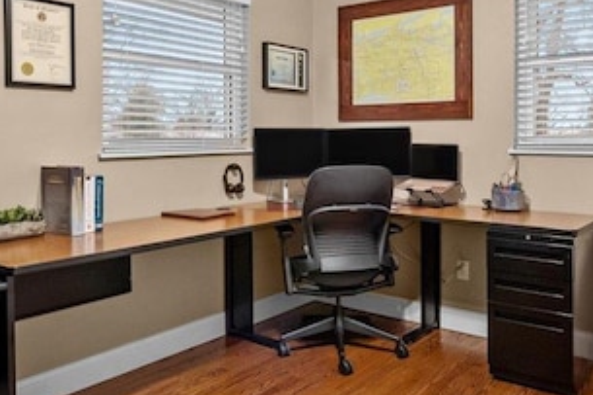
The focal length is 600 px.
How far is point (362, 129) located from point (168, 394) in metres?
1.96

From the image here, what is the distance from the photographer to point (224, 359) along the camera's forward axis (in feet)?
11.0

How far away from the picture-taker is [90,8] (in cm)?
288

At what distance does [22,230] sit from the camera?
252cm

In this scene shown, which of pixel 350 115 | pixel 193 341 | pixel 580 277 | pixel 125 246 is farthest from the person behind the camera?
pixel 350 115

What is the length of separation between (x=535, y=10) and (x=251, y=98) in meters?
1.78

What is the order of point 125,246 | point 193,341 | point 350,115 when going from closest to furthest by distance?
point 125,246 < point 193,341 < point 350,115

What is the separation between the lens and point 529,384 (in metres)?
3.00

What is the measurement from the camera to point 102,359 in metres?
3.03

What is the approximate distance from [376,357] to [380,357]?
0.07 feet

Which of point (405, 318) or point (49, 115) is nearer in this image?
point (49, 115)

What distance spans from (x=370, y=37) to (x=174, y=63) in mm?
1460

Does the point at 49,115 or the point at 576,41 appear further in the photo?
the point at 576,41

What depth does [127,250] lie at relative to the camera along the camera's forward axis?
7.62ft

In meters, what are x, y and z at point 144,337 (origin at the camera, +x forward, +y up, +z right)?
(3.25, -0.73, -0.81)

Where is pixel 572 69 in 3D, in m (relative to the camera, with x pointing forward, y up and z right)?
(3.33, 0.72, 1.54)

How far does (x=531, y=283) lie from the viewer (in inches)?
117

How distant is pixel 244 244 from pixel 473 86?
5.62 ft

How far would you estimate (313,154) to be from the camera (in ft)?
13.2

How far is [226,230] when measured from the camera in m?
2.79

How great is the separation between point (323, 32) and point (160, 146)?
1.66 meters

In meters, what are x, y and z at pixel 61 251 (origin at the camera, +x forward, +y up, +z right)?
(2.26, -0.20, -0.88)

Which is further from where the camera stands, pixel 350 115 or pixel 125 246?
pixel 350 115
